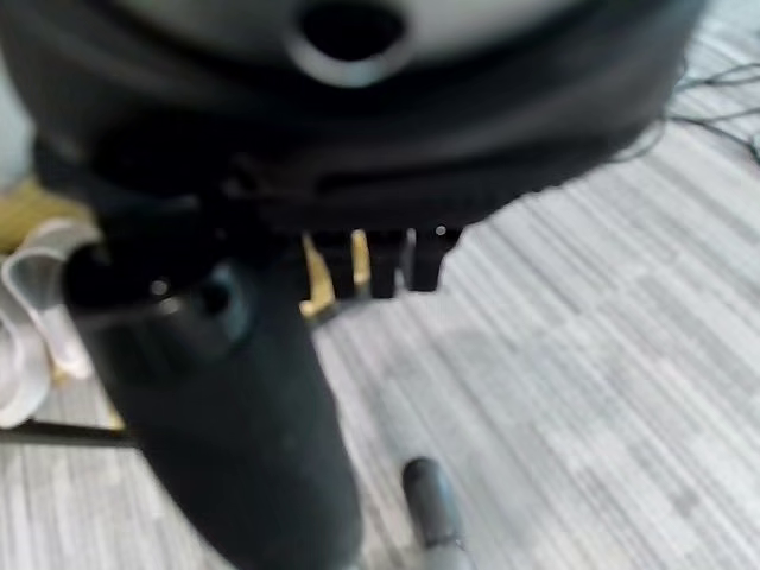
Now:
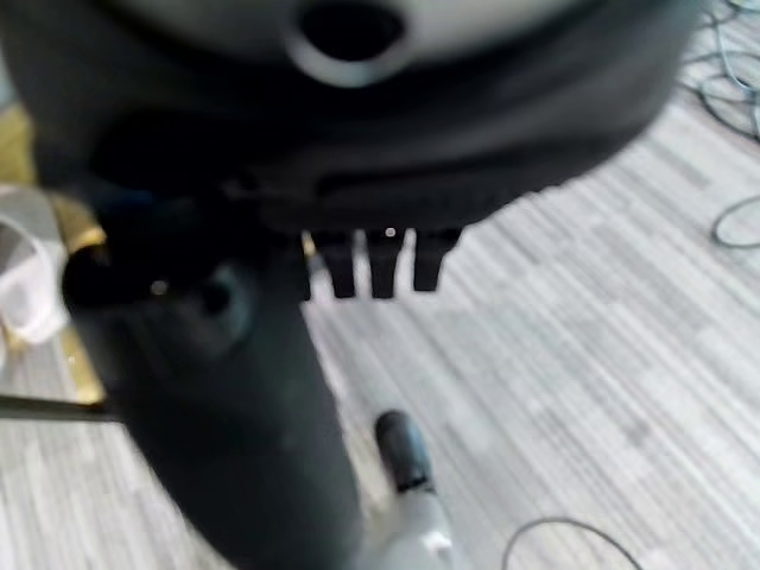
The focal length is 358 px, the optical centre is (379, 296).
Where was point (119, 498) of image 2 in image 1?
[141, 525]
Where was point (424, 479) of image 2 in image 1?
[454, 535]
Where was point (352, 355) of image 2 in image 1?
[382, 395]
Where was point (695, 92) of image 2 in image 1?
[746, 144]
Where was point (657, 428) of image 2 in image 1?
[706, 498]
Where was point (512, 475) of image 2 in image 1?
[548, 539]
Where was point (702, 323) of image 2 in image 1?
[755, 387]
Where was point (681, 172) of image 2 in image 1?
[730, 226]
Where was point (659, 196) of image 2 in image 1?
[708, 249]
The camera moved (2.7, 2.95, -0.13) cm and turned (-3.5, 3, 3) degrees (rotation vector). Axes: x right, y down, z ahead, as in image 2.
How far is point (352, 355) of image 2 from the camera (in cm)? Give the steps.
In image 1: (382, 395)
Lens distortion: small
Corrected for the turn = (382, 395) rotated by (3.5, -3, -3) degrees = (368, 372)
Parallax in y = 372 - 355 = 17 px
Pixels from centre = 372 - 296 = 76 px
Depth = (focal length * move down - pixels from centre * move ahead) / parallax = (358 * 2.95 - 76 * (-0.13)) / 17 = (1056.1 - (-9.88)) / 17 = 1065.98 / 17 = 62.7 cm
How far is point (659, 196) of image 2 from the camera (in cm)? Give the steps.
In image 1: (708, 249)
Lens distortion: small
Corrected for the turn = (708, 249) rotated by (3.5, -3, -3) degrees = (675, 213)
Parallax in y = 213 - 196 = 17 px
Pixels from centre = 213 - 296 = -83 px
Depth = (focal length * move down - pixels from centre * move ahead) / parallax = (358 * 2.95 - (-83) * (-0.13)) / 17 = (1056.1 - 10.79) / 17 = 1045.31 / 17 = 61.5 cm
